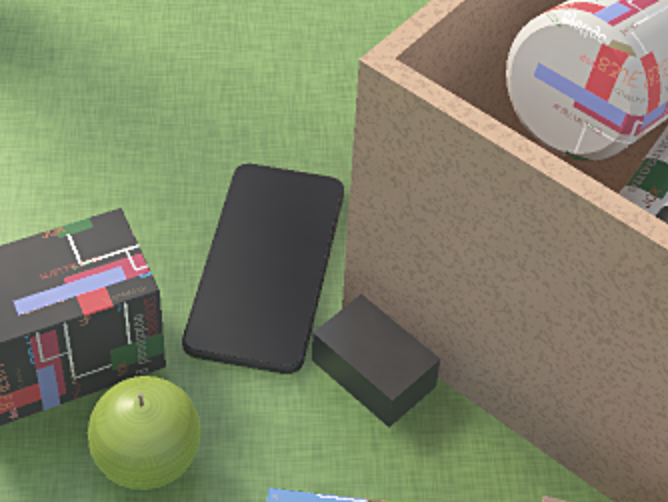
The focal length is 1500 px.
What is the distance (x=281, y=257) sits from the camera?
0.96 m

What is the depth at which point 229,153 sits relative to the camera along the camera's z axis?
1022 mm

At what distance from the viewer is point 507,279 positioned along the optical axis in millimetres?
805

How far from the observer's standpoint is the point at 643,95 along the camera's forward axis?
0.74 m

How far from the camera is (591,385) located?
2.667 feet

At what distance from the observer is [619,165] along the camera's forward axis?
0.98 metres

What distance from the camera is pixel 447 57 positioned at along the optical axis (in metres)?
0.83

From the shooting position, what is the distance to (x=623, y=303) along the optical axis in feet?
2.46

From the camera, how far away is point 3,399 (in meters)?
0.87
